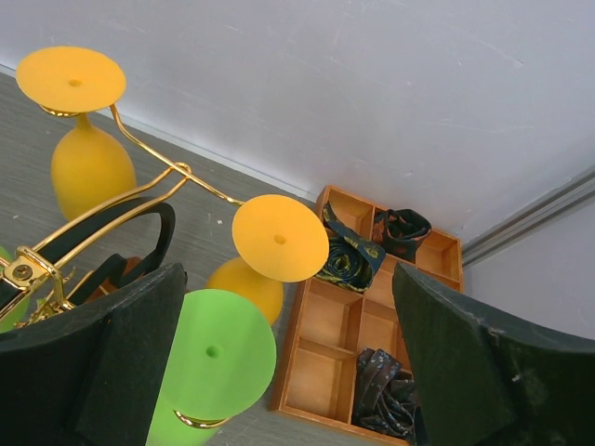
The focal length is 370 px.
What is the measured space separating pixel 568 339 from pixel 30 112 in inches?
26.54

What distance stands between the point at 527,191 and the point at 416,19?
31.5 centimetres

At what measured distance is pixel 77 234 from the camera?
201mm

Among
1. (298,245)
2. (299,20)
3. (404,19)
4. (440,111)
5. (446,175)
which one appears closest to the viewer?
(298,245)

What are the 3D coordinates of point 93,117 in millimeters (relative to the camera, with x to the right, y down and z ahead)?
(-314, -173, 572)

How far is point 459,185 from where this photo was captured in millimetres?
562

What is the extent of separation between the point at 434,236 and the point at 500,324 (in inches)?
23.55

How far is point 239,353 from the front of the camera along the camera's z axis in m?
0.213

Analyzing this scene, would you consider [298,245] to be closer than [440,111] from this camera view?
Yes

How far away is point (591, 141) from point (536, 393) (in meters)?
0.530

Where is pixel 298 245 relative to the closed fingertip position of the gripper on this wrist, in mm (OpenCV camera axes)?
(7, -4, 120)

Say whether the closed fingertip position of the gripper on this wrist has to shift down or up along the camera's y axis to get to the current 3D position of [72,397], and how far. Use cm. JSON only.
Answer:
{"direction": "down", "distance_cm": 1.7}

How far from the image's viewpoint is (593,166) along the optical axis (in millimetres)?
477

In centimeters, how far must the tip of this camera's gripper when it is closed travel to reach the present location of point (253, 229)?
12.0

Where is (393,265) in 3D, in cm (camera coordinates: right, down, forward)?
(16.3, 6.1, 58.7)

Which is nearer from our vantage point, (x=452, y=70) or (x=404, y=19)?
(x=404, y=19)

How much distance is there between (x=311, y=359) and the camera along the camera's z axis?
495 mm

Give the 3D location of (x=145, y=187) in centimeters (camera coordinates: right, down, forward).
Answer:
(-10.5, -2.8, 25.9)

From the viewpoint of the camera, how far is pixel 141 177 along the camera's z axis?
0.550m

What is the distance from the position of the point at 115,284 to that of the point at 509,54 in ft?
1.728

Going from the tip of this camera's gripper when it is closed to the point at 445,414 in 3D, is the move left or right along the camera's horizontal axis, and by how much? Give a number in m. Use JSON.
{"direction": "right", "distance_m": 0.044}

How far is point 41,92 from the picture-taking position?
268mm

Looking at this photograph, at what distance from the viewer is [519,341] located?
0.226 ft

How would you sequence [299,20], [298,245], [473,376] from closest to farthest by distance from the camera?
[473,376], [298,245], [299,20]

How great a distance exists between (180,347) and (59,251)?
0.082 meters

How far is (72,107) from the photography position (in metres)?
0.272
